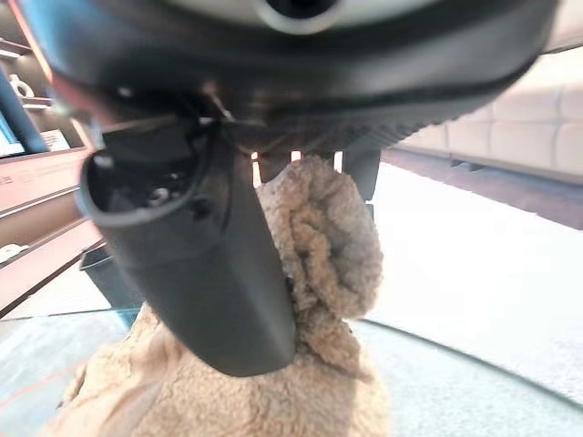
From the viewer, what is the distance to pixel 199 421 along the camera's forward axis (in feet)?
0.32

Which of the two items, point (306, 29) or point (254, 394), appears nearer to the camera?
point (306, 29)

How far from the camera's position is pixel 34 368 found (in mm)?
269

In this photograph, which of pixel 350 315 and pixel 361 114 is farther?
pixel 350 315

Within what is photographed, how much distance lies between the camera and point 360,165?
0.11 metres

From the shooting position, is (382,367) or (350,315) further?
(382,367)

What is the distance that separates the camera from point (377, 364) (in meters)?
0.14

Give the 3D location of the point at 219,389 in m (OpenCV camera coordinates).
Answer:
(-0.025, 0.057, 0.098)

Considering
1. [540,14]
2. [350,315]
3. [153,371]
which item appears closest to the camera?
[540,14]

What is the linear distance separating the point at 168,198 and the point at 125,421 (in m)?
0.10

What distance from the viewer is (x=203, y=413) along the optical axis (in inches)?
3.82

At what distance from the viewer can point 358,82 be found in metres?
0.05

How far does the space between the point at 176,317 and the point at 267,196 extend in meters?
0.04

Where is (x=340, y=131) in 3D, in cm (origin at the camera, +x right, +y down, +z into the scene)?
(1.3, -2.5, 7.0)

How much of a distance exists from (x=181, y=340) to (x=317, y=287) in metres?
0.04

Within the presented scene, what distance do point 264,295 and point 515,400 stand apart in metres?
0.11

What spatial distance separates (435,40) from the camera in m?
0.05

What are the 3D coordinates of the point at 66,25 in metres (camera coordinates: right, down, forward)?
(-0.033, -0.030, 0.040)

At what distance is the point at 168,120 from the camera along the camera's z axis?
0.05 m

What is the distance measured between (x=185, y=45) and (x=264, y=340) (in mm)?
69

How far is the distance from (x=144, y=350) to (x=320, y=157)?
122mm

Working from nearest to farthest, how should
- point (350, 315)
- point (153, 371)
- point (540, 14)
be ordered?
point (540, 14) < point (350, 315) < point (153, 371)

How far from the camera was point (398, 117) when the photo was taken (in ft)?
0.20
